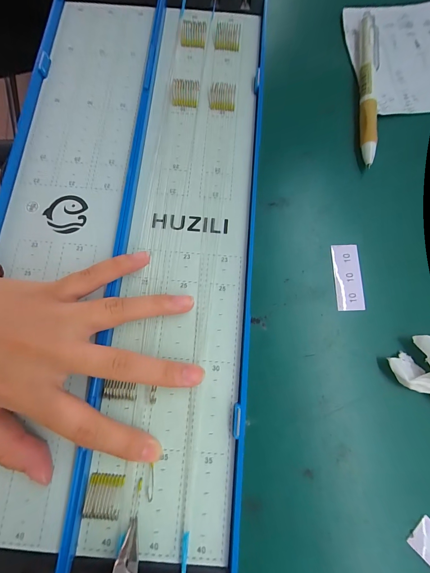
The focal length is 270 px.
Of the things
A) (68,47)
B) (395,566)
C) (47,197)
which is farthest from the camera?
(68,47)

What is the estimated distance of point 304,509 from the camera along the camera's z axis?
154 millimetres

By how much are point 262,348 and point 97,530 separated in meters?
0.135

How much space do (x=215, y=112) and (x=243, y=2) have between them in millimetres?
113

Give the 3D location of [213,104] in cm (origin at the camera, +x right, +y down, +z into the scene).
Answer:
(-0.1, -13.9, 21.1)

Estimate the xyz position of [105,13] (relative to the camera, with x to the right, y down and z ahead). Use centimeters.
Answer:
(-9.4, -23.6, 23.9)

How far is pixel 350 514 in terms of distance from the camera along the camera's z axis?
0.507 feet

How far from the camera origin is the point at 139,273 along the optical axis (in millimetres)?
181

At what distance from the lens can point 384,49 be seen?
0.228 metres

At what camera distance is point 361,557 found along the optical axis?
0.150m

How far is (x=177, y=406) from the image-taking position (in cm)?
16.4

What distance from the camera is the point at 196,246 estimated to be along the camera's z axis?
18.7 centimetres

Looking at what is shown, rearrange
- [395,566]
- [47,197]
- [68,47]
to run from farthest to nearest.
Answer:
[68,47] → [47,197] → [395,566]

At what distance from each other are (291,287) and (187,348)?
0.081 meters

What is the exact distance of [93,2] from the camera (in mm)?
237

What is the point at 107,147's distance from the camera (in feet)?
0.669

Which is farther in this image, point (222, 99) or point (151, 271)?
point (222, 99)

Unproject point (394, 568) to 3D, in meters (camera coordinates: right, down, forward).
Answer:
(0.098, 0.154, 0.148)

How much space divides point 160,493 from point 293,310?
133mm

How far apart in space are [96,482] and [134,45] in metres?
0.315

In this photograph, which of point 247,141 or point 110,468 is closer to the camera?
point 110,468

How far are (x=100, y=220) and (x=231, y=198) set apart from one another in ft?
0.305

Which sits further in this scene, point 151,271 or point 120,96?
point 120,96
